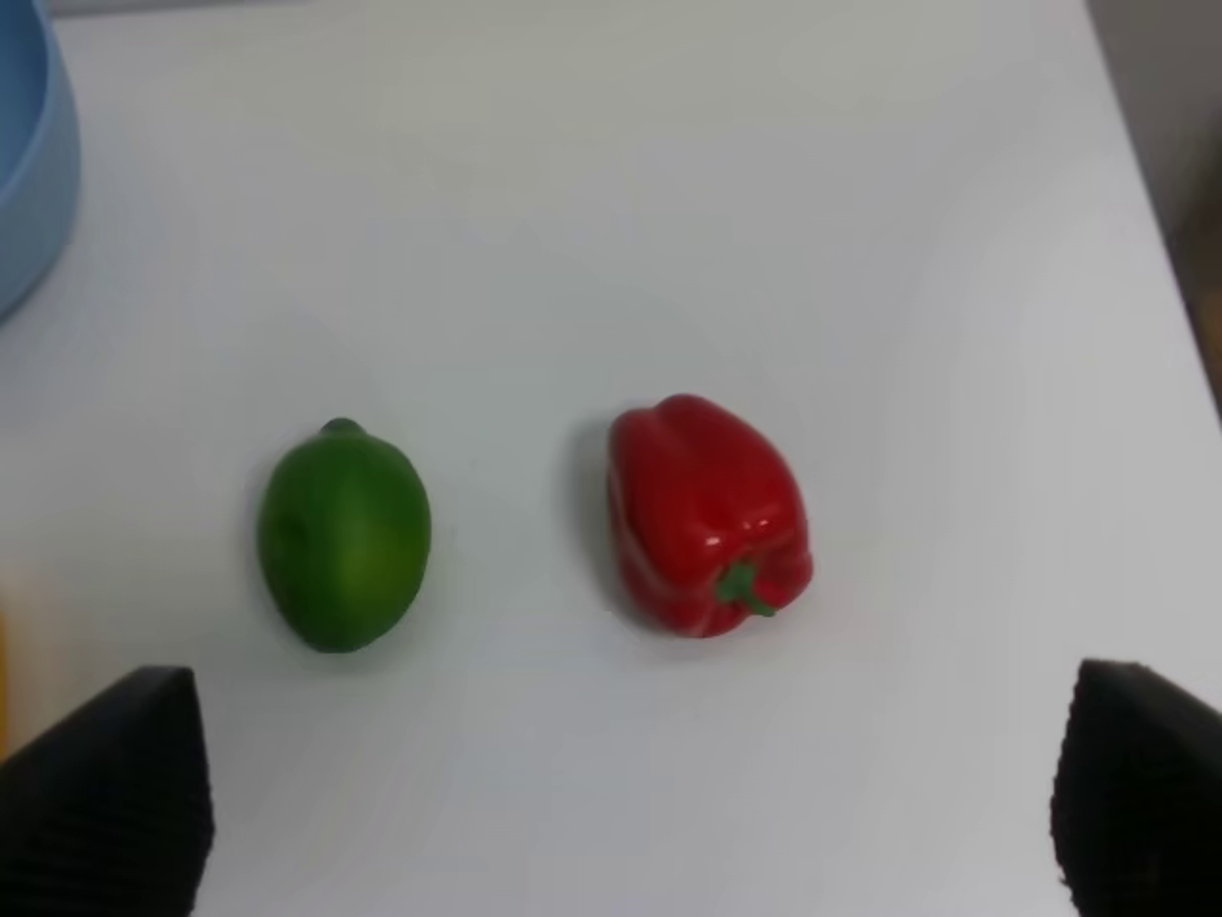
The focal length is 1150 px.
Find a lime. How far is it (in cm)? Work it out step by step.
Position in the image: (342, 537)
Edge pixels: (285, 456), (402, 616)
Size in the image = sqrt((402 - 285)**2 + (616 - 456)**2) = 198 px
Real size ~ 7.4 cm
Distance from the camera = focal length * real size / size in the image = 1150 * 7.4 / 198 = 43.0 cm
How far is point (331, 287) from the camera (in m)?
0.51
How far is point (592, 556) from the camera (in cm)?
46.7
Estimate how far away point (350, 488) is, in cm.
41.8
